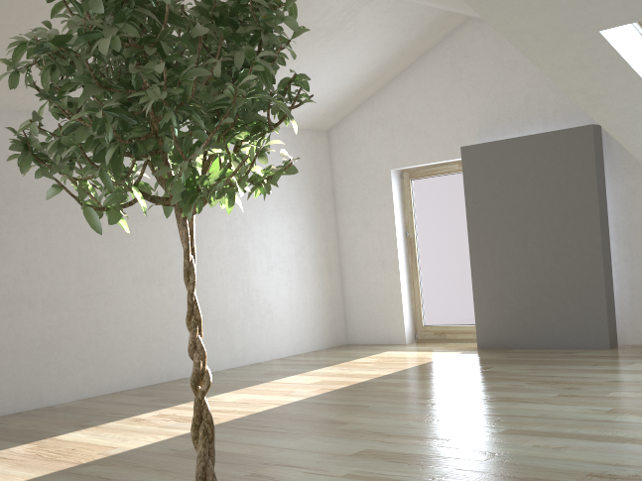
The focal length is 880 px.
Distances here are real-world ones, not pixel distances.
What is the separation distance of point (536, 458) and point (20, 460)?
3.49m

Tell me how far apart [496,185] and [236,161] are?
7529 millimetres

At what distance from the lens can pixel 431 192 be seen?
10.7m

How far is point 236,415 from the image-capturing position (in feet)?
22.8

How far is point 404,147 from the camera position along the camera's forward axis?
10.6 m

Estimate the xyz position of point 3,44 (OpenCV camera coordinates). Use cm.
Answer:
(-256, -158, 755)

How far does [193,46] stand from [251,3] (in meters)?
0.17

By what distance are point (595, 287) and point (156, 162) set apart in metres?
7.17

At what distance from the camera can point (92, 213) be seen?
2.18 meters

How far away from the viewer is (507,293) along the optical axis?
933 cm

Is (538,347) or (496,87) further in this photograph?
(496,87)

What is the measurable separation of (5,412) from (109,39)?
706cm

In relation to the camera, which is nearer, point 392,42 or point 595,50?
point 595,50

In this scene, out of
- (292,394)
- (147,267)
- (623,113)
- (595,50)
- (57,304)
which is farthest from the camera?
(147,267)

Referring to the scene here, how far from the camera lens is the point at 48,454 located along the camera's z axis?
6150mm

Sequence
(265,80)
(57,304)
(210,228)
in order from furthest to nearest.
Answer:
(210,228)
(57,304)
(265,80)

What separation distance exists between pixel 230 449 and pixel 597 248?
181 inches

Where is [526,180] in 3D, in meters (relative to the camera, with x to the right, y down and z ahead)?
(2.15, -0.64, 9.11)

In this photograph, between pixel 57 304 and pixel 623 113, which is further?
pixel 57 304

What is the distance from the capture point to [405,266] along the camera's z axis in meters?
10.9

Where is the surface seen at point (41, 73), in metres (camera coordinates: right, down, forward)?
(-0.64, -0.38, 2.13)

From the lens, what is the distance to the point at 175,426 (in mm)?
6708

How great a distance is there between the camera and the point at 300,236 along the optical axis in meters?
11.0
